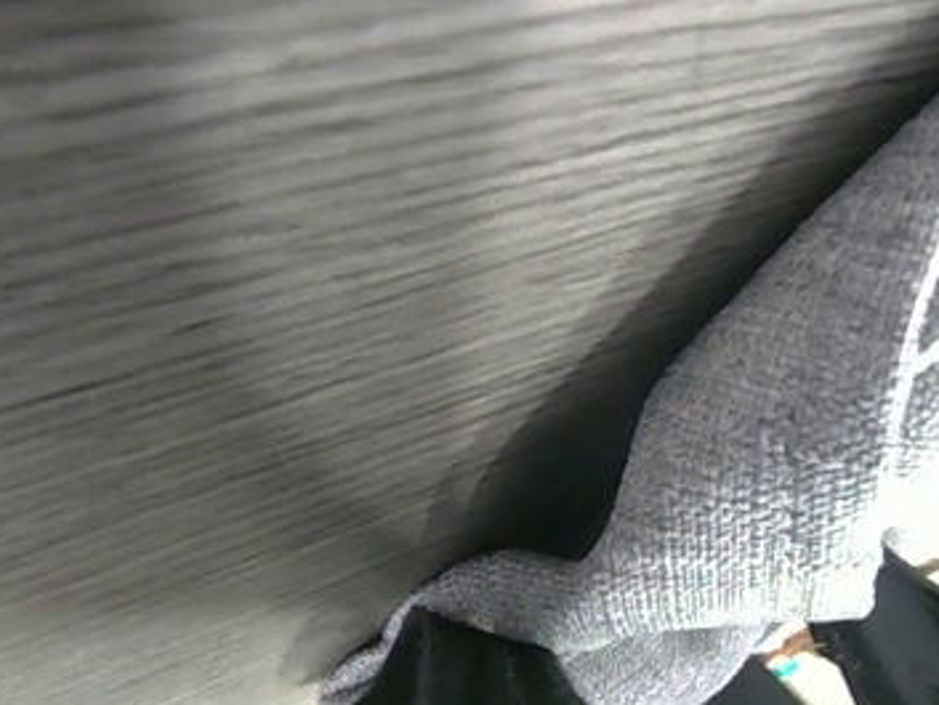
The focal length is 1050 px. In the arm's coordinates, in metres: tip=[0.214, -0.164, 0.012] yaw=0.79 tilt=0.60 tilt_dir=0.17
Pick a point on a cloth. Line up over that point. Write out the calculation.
Cloth: pixel (929, 365)
Where the gripper would land: (456, 587)
Error right in the picture ≈ 0.038 m
Error up in the picture ≈ 0.066 m
Picture right, in the arm's axes = (cos(yaw), sin(yaw)) = (cos(0.79), sin(0.79)) = (0.704, 0.710)
Picture up, in the arm's axes = (-sin(yaw), cos(yaw)) = (-0.710, 0.704)
Move = error right · picture right + error up · picture up = 0.038 · (0.704, 0.710) + 0.066 · (-0.710, 0.704) = (-0.020, 0.073) m
Goal = tip + move = (0.214, -0.164) + (-0.020, 0.073) = (0.194, -0.091) m
Length of the move = √((-0.020)² + 0.073²) = 0.076 m
Lined up to begin with (within 0.02 m)? 0.076 ≥ 0.02, so no
